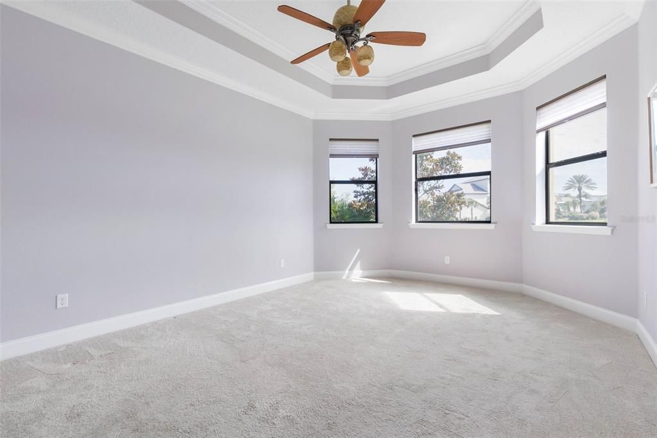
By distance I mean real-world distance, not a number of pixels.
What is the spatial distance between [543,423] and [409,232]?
3580 mm

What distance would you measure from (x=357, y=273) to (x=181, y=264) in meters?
2.67

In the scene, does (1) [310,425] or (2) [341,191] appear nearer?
(1) [310,425]

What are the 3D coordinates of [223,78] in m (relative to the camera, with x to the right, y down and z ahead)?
(-1.20, -1.60, 3.73)

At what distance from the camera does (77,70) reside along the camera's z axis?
265 centimetres

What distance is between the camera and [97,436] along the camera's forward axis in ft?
4.88

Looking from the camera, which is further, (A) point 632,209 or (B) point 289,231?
(B) point 289,231

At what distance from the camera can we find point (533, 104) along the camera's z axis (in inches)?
151

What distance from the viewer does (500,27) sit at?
3285 mm

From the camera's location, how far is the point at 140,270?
3.03m

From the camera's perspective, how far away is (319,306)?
11.8ft

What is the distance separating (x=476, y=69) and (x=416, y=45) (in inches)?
61.1

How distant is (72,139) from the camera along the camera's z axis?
2.61 m

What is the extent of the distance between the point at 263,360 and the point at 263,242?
7.05 feet

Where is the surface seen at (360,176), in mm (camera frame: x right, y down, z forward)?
(502, -674, 5172)

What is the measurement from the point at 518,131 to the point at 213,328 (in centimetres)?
411

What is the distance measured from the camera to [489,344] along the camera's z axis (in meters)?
2.48

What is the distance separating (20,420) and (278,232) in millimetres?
3078

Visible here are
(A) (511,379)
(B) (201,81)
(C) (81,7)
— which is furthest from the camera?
(B) (201,81)

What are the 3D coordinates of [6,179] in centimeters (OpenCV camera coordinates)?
(-227, -28, 231)

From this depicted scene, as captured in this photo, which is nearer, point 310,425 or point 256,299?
point 310,425

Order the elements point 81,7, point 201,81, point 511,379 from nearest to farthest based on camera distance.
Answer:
point 511,379, point 81,7, point 201,81

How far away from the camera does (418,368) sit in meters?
2.10
